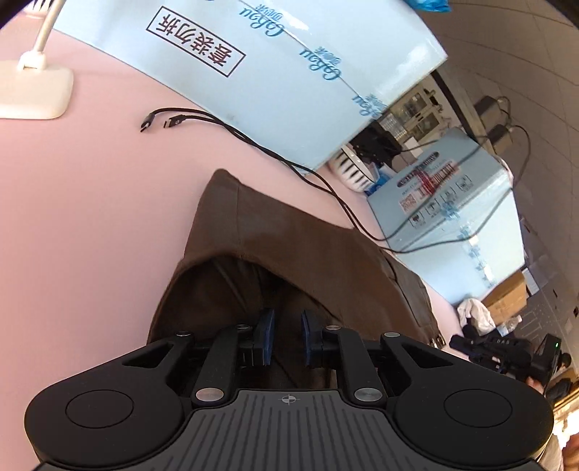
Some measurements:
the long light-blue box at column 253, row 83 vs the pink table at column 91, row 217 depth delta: 15.4 cm
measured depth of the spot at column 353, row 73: 26.4 cm
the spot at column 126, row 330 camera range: 10.2 cm
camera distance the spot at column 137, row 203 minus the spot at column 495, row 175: -20.8 cm
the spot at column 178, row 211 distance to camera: 16.9 cm
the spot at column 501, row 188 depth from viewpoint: 36.9 cm
